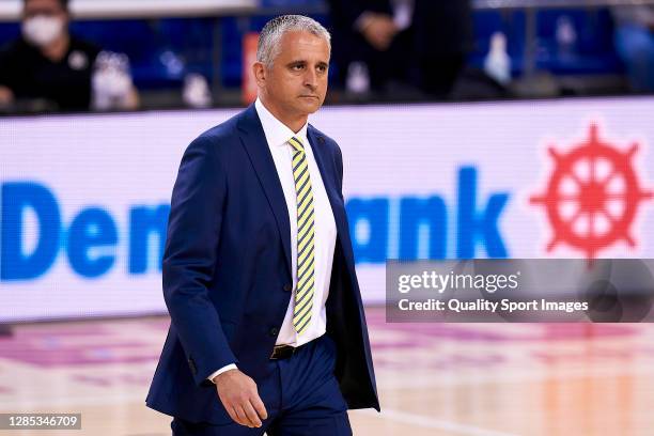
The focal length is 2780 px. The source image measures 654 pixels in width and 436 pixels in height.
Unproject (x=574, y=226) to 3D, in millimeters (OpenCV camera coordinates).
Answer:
(1443, 47, 16203)

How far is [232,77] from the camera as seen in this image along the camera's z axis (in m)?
25.7

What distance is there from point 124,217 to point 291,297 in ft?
28.8

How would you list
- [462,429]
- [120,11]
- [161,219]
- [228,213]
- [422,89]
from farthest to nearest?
[120,11] → [422,89] → [161,219] → [462,429] → [228,213]

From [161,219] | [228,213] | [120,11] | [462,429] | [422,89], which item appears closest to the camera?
[228,213]

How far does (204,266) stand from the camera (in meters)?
6.84

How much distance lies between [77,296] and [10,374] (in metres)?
1.32

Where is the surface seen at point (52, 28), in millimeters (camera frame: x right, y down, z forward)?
(-1920, -1329, 19453)

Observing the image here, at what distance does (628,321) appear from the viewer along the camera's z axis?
56.7 ft

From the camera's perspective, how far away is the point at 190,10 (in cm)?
2452

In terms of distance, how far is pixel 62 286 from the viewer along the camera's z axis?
1592 cm

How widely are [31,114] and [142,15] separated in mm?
8865

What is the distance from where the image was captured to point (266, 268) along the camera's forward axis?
713 cm

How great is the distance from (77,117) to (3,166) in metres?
0.87

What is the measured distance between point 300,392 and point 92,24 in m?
19.6

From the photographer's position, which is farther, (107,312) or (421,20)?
(421,20)

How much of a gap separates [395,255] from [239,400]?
31.1ft

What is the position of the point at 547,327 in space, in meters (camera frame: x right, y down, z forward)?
(1.39, 0.69, 17.44)

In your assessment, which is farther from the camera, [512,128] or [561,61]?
[561,61]

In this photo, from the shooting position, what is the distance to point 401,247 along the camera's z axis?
1605 centimetres

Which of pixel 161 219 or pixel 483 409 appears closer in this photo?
pixel 483 409

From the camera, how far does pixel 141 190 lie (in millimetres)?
16219

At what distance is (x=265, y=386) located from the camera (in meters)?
7.21
